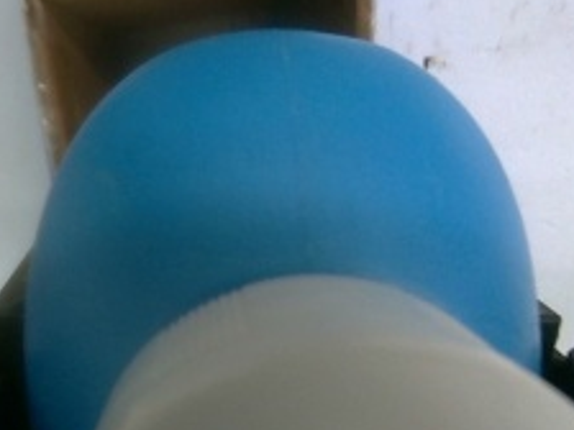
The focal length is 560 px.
Query: What's the range from the camera to the spot at [498, 39]? Report lengths in cm. Answer in JSON.
Result: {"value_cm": 34.6}
Query: Okay, the spot at [62, 98] versus the spot at [147, 6]: which one's closer to the camera? Answer in JSON.
Result: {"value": "spot at [62, 98]"}
Query: Okay, the spot at [518, 126] versus the spot at [219, 131]: which one's closer to the camera? Answer in JSON.
Result: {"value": "spot at [219, 131]"}
Query: depth check: the spot at [1, 206] beyond the spot at [367, 113]? Answer in JSON.
Result: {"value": true}
